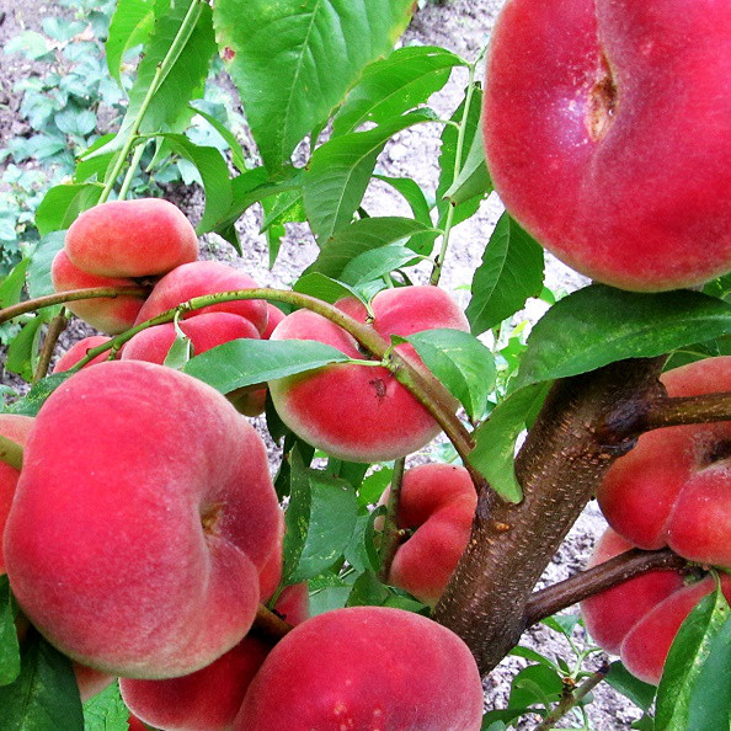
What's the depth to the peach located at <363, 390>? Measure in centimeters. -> Depth: 45.7 cm.
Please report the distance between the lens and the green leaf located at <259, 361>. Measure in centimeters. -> The green leaf located at <259, 361> sits about 42.3 cm away.
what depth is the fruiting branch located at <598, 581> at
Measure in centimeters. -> Its depth is about 46.5 cm.
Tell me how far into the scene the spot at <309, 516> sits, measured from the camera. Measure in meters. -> It's 0.447 m away.
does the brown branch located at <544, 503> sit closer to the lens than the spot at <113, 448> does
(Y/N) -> N.
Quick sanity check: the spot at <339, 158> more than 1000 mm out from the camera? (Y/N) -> N.
